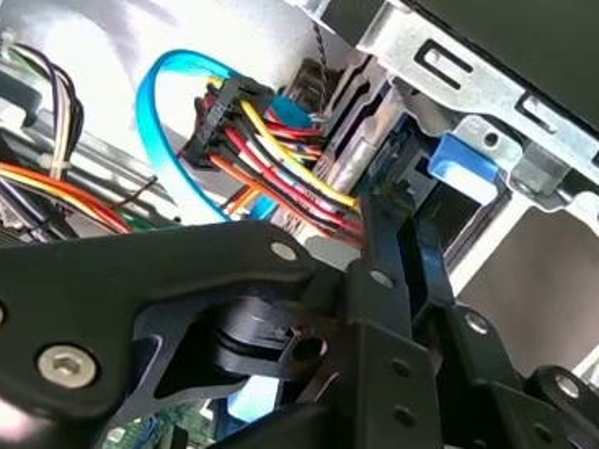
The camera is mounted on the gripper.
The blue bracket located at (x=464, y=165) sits 15.0 cm from the camera.
